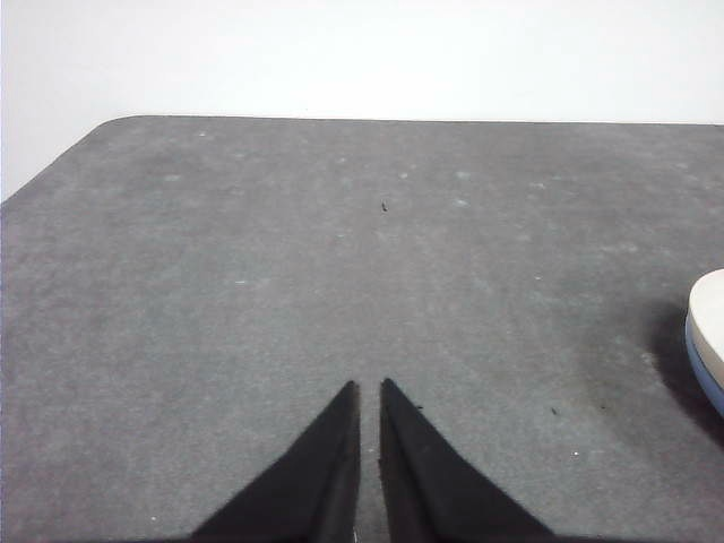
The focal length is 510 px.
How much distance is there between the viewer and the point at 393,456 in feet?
0.312

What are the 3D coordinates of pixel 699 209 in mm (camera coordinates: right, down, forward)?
(321, -61, 504)

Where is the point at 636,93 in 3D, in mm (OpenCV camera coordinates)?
(372, -251, 724)

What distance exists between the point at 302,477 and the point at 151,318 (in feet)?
0.941

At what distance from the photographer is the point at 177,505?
0.743 feet

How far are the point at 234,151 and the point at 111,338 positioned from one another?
0.335 metres

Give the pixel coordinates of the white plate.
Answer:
[710, 329]

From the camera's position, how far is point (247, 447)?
253 mm

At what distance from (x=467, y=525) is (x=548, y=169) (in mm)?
568

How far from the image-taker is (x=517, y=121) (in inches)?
28.95

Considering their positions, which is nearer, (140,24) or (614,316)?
(614,316)

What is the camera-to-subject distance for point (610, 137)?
2.238ft

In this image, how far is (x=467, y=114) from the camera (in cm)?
72.7

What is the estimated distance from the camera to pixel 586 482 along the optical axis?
0.242 m

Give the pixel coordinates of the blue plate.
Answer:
(704, 373)

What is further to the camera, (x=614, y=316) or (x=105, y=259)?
(x=105, y=259)

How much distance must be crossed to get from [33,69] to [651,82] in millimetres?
825

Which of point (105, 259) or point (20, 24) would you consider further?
point (20, 24)

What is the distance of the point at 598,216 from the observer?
48.4 centimetres
